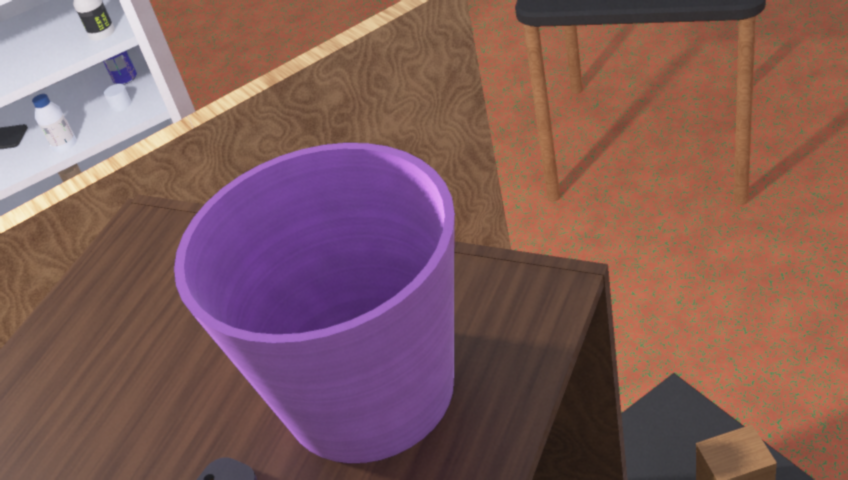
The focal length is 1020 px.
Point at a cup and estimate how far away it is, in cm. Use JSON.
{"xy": [326, 272], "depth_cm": 36.7}
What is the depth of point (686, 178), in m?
2.130
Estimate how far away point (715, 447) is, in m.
0.819
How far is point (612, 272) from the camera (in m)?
1.975
